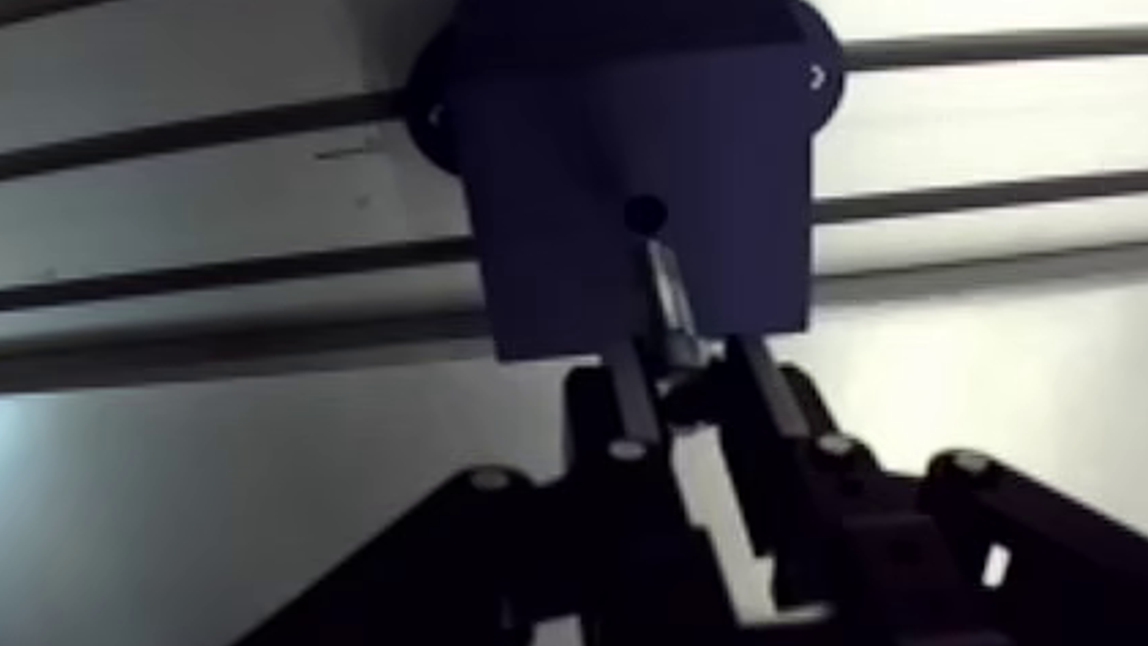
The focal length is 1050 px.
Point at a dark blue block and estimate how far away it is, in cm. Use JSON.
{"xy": [563, 107], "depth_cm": 20.9}
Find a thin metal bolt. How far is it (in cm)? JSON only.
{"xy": [663, 290], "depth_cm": 19.6}
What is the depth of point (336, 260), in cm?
32.4
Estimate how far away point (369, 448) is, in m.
0.35
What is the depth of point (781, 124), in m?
0.21
